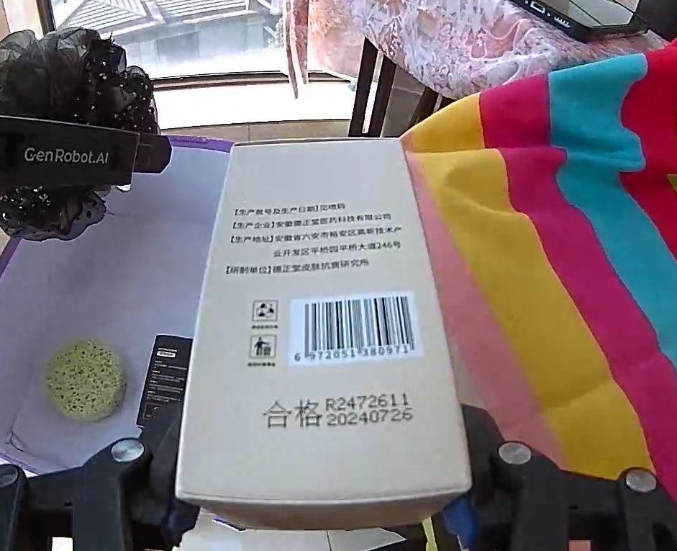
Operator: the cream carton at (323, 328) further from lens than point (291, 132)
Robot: No
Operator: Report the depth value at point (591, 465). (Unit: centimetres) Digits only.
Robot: 15
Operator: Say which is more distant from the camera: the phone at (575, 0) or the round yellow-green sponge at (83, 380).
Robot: round yellow-green sponge
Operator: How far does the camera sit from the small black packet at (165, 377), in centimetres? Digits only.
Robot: 34
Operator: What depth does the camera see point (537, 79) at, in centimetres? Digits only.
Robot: 22
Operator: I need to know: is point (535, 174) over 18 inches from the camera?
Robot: No
